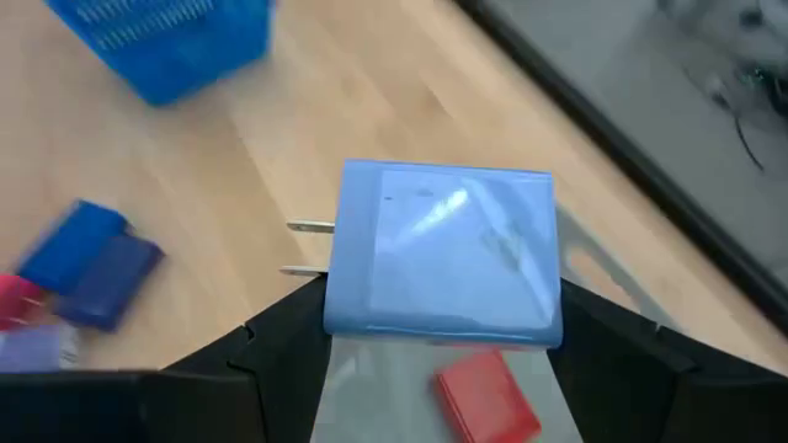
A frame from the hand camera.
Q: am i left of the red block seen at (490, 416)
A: Yes
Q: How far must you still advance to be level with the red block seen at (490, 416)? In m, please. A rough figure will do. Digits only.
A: 0.08
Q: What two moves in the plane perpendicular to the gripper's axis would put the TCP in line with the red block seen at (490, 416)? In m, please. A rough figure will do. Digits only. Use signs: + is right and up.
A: (0.04, -0.13)
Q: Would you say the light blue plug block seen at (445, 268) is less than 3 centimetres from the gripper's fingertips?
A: Yes
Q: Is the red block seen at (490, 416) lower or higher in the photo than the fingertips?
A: Lower
